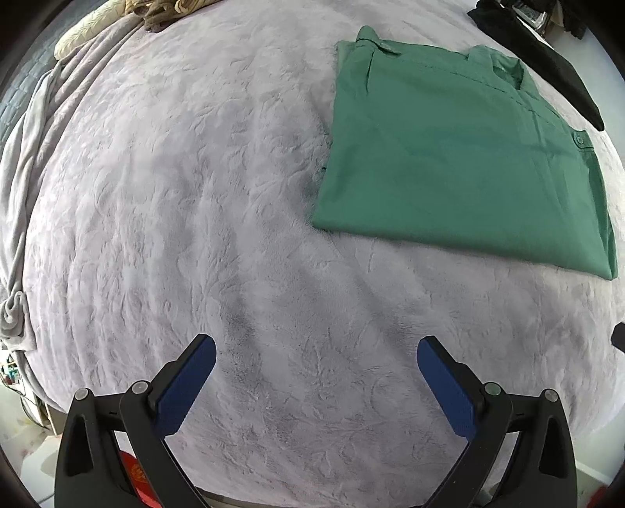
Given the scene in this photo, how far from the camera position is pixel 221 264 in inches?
8.83

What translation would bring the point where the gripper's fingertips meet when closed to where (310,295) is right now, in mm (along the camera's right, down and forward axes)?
(0, -5, 84)

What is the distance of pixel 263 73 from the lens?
0.836 ft

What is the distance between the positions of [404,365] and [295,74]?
36.3cm

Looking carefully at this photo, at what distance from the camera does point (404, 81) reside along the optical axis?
9.09 inches

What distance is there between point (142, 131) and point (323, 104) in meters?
0.271

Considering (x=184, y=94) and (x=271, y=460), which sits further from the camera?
(x=184, y=94)

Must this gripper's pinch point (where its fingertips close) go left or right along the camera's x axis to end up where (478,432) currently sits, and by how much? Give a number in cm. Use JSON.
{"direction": "right", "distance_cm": 5.1}

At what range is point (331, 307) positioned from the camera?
212 mm

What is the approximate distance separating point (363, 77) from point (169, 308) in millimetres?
351

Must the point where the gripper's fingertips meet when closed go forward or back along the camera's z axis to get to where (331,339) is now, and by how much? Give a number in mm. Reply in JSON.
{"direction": "forward", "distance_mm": 79}

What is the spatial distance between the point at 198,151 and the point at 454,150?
301 millimetres

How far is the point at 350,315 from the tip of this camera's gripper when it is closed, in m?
0.088

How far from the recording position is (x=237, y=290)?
0.220m

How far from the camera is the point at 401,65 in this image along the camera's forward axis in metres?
0.235

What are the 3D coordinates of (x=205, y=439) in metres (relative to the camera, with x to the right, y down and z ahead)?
(-0.124, 0.210, 0.207)

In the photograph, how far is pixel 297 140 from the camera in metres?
0.233

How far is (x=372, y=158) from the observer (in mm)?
223

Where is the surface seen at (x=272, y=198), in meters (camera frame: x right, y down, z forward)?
(-0.038, -0.061, 0.228)

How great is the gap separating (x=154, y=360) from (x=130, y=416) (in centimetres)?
22.5

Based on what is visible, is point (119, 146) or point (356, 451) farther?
point (119, 146)

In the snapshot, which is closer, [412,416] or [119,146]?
[412,416]

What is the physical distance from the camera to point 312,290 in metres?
0.214

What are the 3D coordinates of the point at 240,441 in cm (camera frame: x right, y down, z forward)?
(-7.8, 20.0, 20.5)

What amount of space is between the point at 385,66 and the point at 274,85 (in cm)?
15.2
